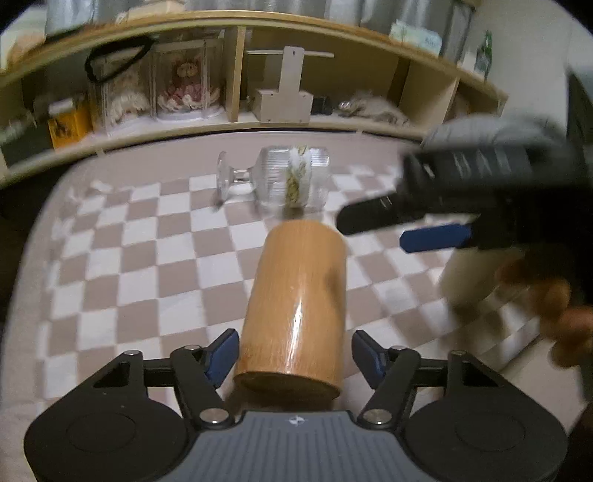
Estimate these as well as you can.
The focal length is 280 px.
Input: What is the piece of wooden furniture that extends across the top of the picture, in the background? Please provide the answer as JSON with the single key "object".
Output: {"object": "shelf"}
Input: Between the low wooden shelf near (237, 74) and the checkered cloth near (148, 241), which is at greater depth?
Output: the low wooden shelf
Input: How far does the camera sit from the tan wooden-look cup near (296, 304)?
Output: 6.3 inches
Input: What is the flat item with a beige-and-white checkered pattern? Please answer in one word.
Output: Cloth
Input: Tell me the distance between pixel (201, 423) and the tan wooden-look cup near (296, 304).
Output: 4.2 inches
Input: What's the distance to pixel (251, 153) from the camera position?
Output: 20.1 inches
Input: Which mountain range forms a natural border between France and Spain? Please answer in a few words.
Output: The Pyrenees
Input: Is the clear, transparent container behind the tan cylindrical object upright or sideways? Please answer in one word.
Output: Sideways
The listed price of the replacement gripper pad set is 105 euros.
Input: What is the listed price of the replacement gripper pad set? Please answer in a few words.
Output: 105 euros
